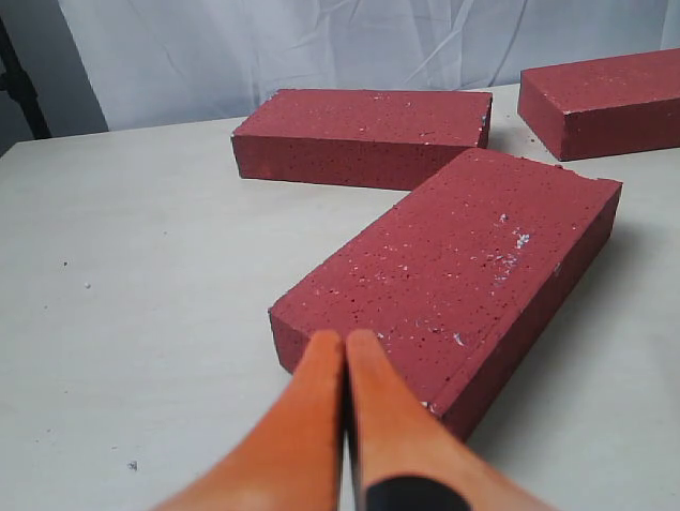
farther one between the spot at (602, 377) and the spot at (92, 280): the spot at (92, 280)
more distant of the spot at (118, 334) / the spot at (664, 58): the spot at (664, 58)
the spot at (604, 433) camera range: 28 cm
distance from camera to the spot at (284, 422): 8 cm
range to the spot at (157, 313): 39 cm
